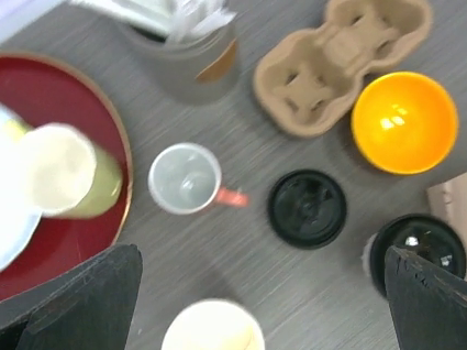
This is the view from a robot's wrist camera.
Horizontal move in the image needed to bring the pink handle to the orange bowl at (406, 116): right.
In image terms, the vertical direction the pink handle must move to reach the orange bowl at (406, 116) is up.
